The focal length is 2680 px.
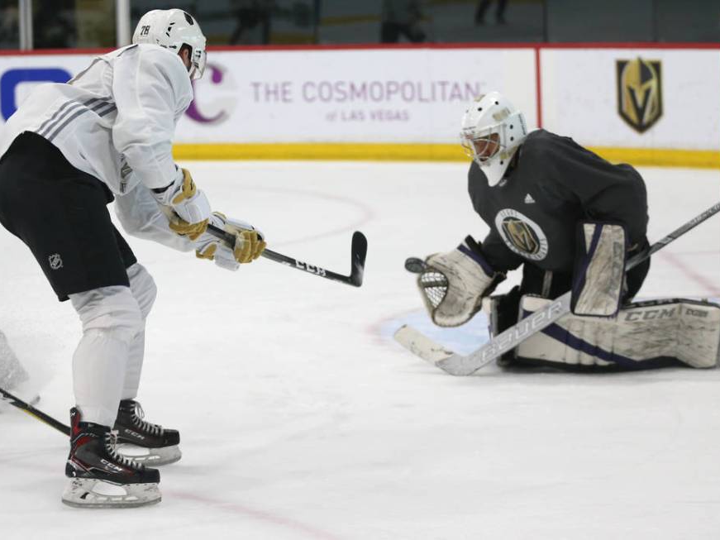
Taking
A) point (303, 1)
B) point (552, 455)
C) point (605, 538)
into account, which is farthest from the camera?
point (303, 1)

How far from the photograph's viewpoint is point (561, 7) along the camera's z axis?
28737 mm

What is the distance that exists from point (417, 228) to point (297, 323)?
394 centimetres

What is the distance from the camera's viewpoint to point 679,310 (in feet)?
24.0

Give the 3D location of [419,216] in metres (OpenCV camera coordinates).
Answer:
(0.30, -0.27, 13.44)

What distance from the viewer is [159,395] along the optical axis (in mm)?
7066

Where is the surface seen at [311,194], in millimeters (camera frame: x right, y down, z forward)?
(-269, -415, 14791)

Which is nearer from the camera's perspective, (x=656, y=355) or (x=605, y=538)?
(x=605, y=538)

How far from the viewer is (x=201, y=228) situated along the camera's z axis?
18.7 ft

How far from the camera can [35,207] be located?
5160mm

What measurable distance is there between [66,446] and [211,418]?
63 centimetres

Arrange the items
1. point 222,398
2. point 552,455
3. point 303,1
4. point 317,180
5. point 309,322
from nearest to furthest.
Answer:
point 552,455 → point 222,398 → point 309,322 → point 317,180 → point 303,1

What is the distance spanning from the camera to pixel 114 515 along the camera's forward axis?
5.06m

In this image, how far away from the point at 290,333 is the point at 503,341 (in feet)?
4.65

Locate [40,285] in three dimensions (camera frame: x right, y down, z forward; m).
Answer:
(-1.19, 0.06, 10.02)

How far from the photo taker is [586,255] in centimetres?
705

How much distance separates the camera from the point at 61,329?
865cm

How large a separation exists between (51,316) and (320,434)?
2.91 meters

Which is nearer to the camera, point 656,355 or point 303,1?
point 656,355

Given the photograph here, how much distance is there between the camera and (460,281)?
25.2 ft

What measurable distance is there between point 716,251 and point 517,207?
13.7ft

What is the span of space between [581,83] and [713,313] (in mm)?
9150
